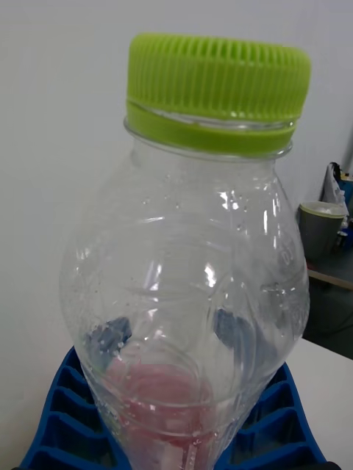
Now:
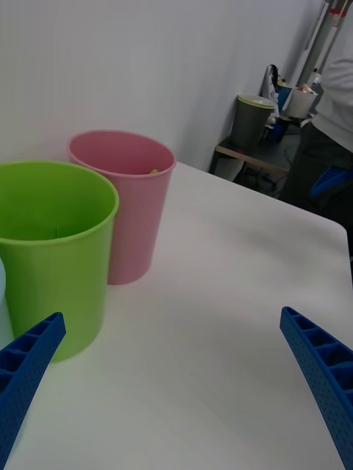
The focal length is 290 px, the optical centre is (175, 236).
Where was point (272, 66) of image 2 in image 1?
[333, 163]
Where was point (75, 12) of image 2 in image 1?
[83, 229]
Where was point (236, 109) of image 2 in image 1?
[300, 218]
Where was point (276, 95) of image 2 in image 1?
[342, 192]
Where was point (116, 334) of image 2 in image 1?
out of view
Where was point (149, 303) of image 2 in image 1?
out of view
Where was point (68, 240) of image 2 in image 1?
out of view
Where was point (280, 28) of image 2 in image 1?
[338, 130]
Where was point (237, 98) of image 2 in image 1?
[300, 207]
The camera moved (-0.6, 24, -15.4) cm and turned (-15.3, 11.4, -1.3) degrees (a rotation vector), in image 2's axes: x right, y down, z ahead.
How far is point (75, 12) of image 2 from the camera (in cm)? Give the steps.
Match in image 1: (83, 229)
Lens distortion: small
With the camera's turn undone = (83, 229) rotated by (15.3, -11.4, 1.3) degrees = (9, 141)
Parallax in y = 141 - 12 = 129 px
Pixels from centre = 141 - 236 = -95 px
Depth = (focal length * move down - pixels from centre * move ahead) / parallax = (290 * 24 - (-95) * (-15.4)) / 129 = (6960 - 1463) / 129 = 5497 / 129 = 42.6 cm
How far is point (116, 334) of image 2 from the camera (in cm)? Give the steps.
Match in image 1: out of view, so can't triangulate
Estimated depth: about 44.2 cm
